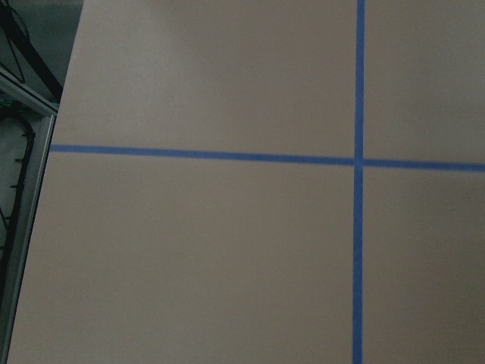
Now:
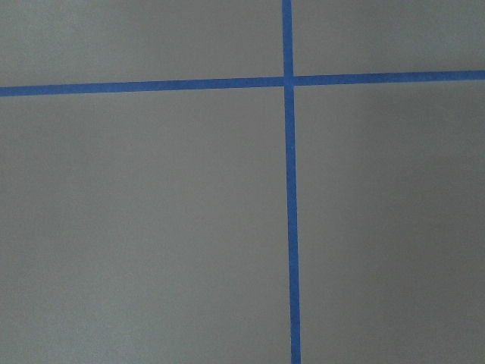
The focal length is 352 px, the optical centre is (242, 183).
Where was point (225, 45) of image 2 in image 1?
[303, 129]
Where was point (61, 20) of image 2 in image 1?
[171, 100]
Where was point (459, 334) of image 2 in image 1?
out of view
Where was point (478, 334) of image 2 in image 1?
out of view
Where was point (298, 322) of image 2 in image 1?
out of view
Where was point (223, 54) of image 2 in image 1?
[301, 136]
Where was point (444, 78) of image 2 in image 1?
out of view
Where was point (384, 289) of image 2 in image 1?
out of view
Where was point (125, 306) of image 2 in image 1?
out of view
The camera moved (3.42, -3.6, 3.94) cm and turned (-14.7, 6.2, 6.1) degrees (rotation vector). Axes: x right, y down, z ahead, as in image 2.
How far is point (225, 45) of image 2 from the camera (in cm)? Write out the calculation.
Match in image 1: (303, 129)
Lens distortion: small
Without the rotation = (303, 129) rotated by (14.7, -6.2, -6.1) degrees = (256, 27)
Parallax in x = 256 - 225 = 31 px
Pixels from centre = 256 - 242 = 14 px
Depth = (focal length * move right - pixels from centre * move ahead) / parallax = (352 * 3.42 - 14 * 3.94) / 31 = (1203.84 - 55.16) / 31 = 1148.68 / 31 = 37.1 cm
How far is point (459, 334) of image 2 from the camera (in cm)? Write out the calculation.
Match in image 1: out of view, so can't triangulate
Estimated depth ≈ 36.5 cm
